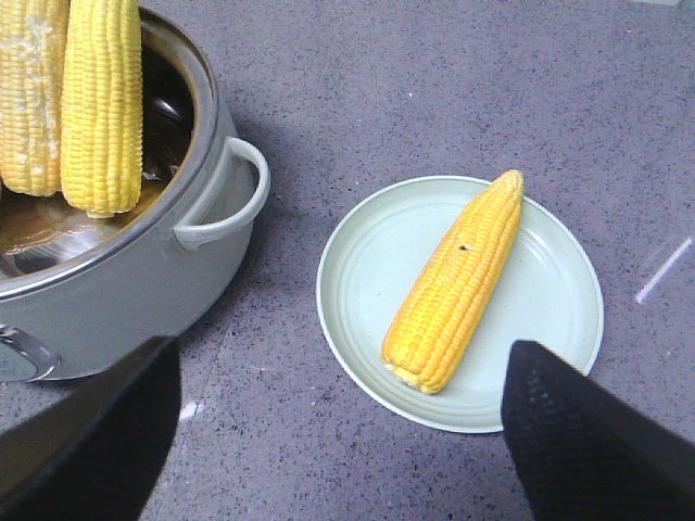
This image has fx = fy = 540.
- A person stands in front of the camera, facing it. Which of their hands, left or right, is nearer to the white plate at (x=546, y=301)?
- left
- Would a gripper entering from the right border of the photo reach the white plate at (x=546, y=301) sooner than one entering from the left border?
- yes
